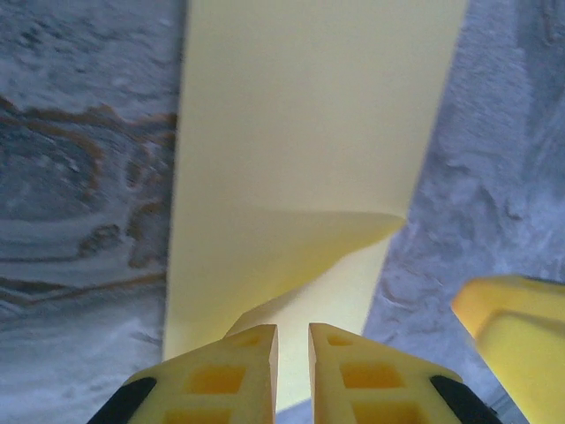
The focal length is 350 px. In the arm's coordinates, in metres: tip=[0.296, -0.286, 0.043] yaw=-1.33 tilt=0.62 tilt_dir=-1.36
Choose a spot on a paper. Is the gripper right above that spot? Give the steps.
Paper: pixel (311, 97)
Where the gripper would land: (242, 288)
Error right in the image ≈ 0.026 m
Error up in the image ≈ 0.059 m
Image right, in the arm's axes = (cos(yaw), sin(yaw)) = (cos(-1.33), sin(-1.33)) = (0.238, -0.971)
Image up, in the arm's axes = (-sin(yaw), cos(yaw)) = (0.971, 0.238)
Move = error right × image right + error up × image up = 0.026 × (0.238, -0.971) + 0.059 × (0.971, 0.238) = (0.063, -0.011) m
New position = tip + move = (0.296, -0.286) + (0.063, -0.011) = (0.359, -0.297) m
Distance to move = √(0.063² + (-0.011)²) = 0.064 m
Lined up (within 0.02 m)? 0.064 ≥ 0.02, so no
